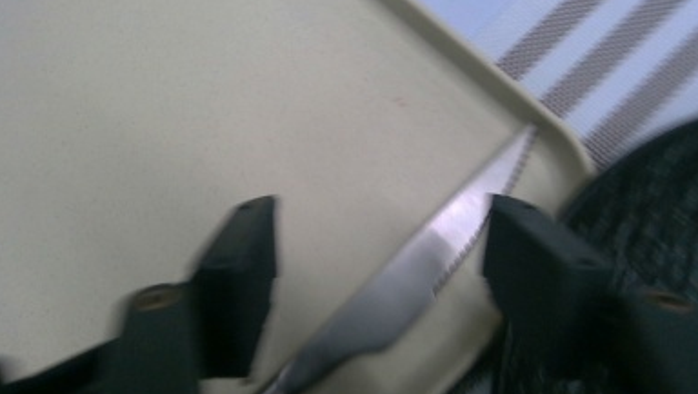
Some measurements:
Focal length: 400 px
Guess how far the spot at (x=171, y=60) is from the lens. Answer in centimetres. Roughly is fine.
roughly 17 cm

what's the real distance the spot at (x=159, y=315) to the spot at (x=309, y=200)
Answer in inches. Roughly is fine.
roughly 4 in

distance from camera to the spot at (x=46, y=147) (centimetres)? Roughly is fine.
roughly 17 cm

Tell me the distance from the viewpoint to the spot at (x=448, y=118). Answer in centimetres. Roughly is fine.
roughly 15 cm

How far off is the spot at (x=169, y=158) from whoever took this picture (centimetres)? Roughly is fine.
roughly 16 cm

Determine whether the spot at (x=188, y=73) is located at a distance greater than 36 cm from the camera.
no

